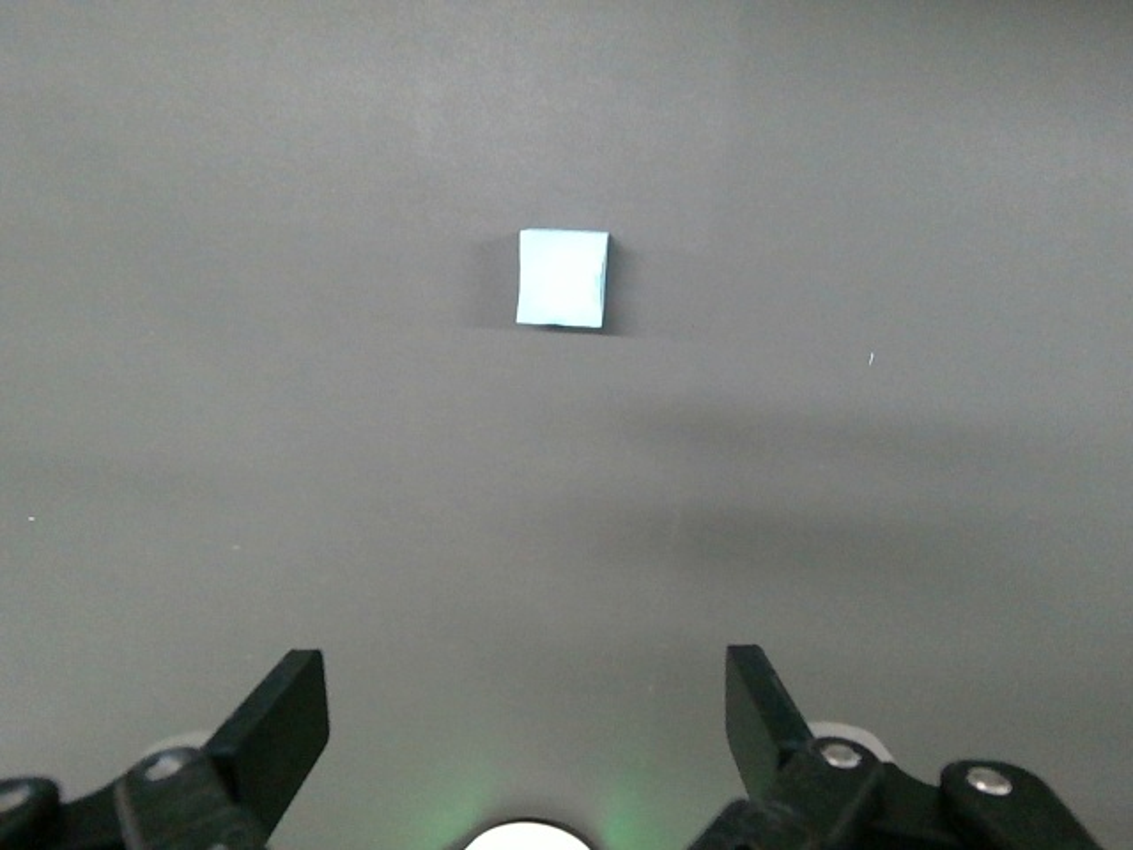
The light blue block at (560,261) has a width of 6.1 cm.
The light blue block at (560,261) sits 49.9 cm from the camera.
